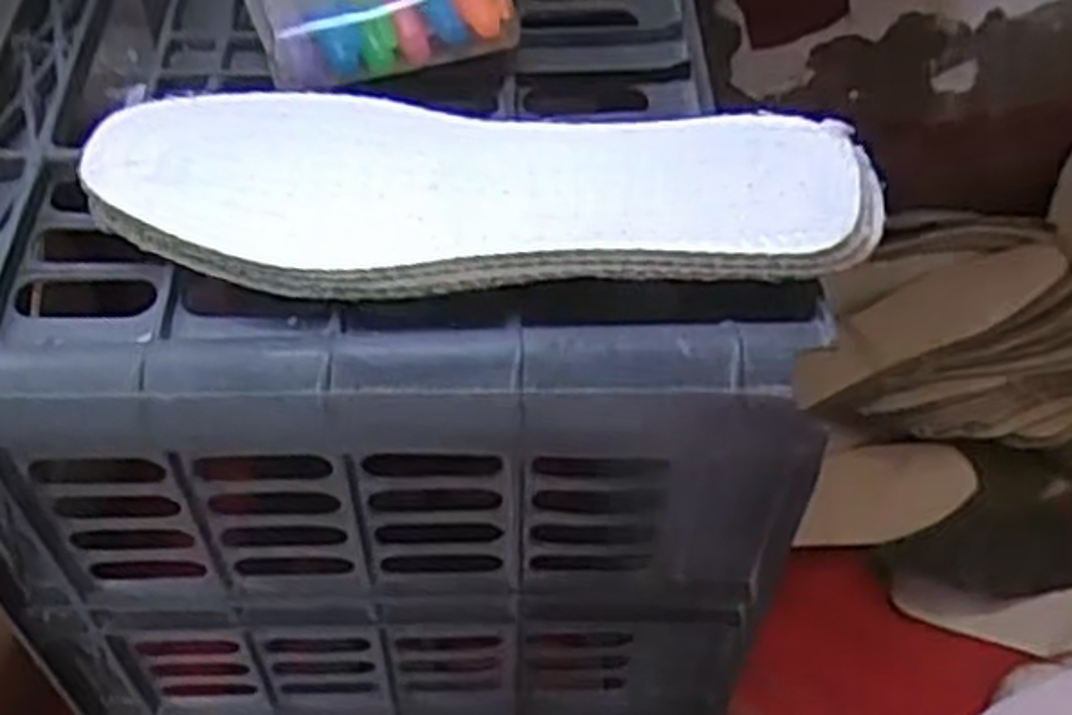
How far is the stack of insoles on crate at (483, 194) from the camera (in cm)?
34.9
